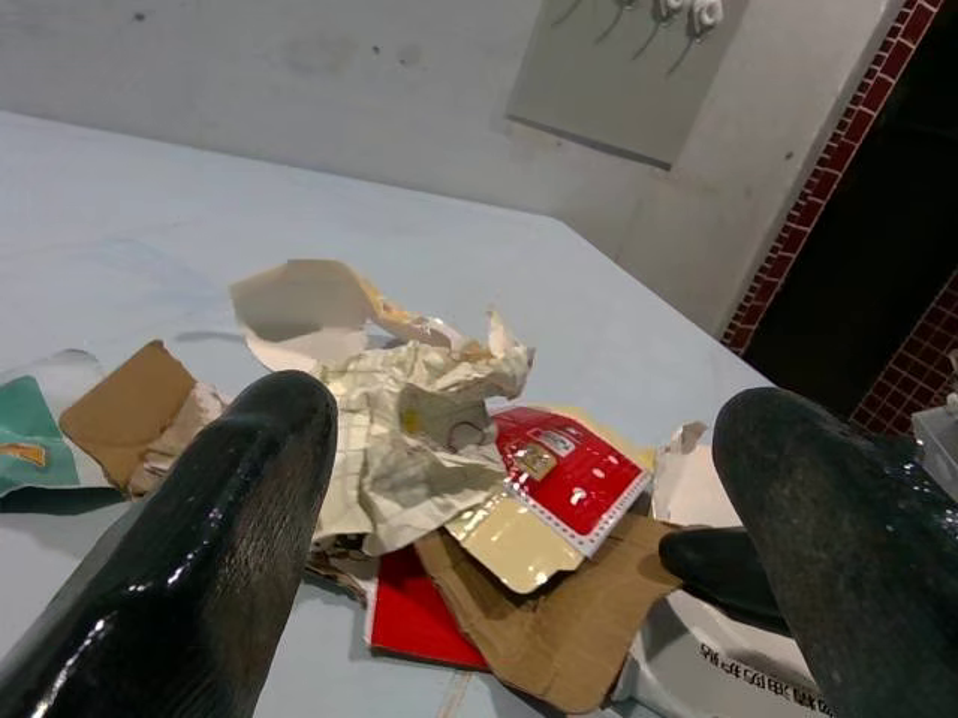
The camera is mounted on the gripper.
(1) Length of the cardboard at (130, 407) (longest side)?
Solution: 4.6 cm
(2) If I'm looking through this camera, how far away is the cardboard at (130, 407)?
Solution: 22.3 cm
